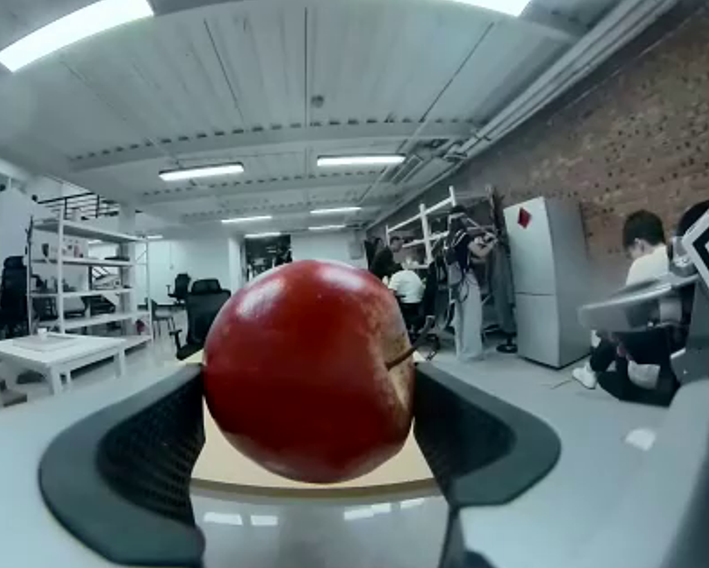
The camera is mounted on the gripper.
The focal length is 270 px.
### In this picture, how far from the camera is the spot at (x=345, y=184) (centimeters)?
452.5

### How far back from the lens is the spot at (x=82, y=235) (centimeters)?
250.2

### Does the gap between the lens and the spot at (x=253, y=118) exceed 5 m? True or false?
False

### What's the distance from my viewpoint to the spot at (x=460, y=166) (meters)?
4.005

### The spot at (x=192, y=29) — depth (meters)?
1.172

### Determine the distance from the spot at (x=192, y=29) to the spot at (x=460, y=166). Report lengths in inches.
156.7

